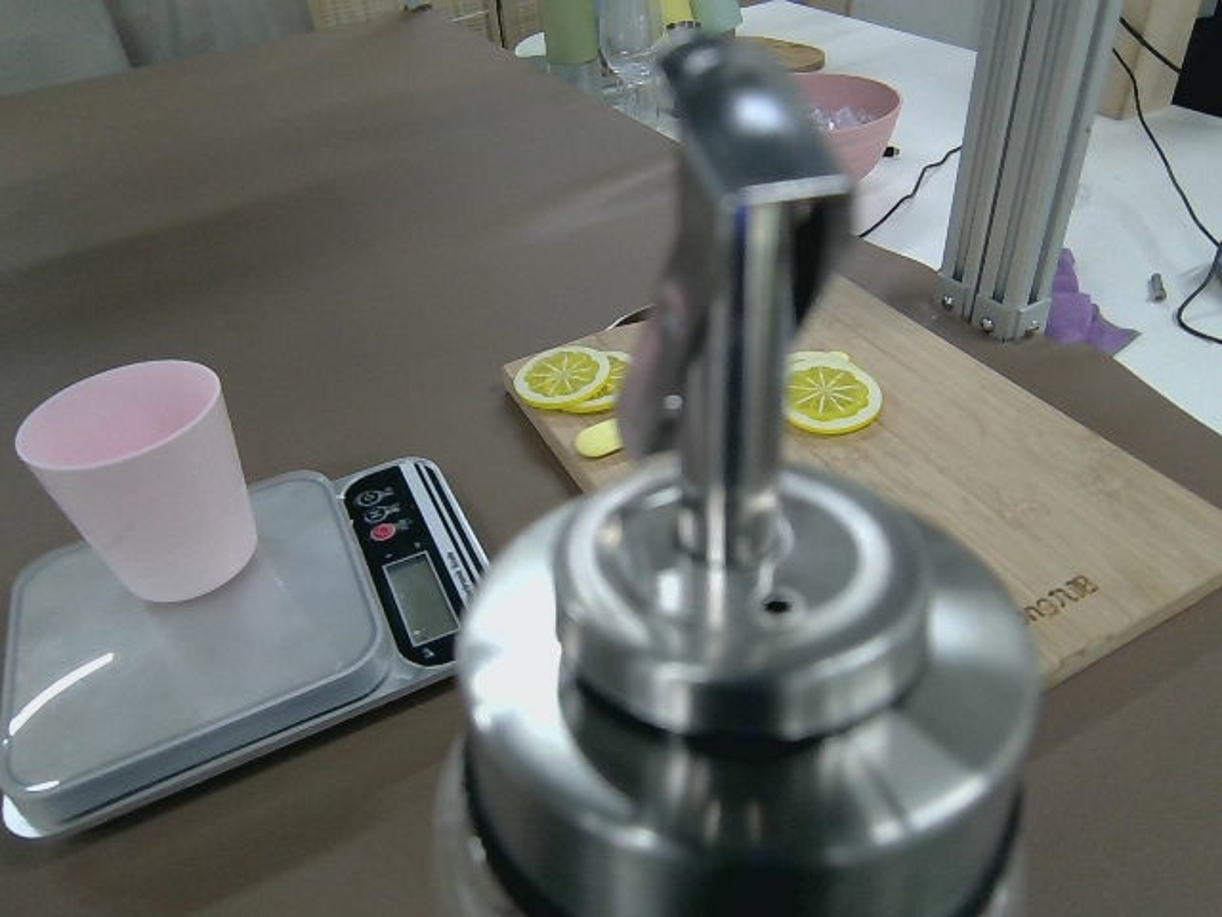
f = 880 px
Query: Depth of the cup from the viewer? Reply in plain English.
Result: The cup sits about 33.6cm away.
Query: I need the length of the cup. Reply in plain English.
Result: around 10.0cm
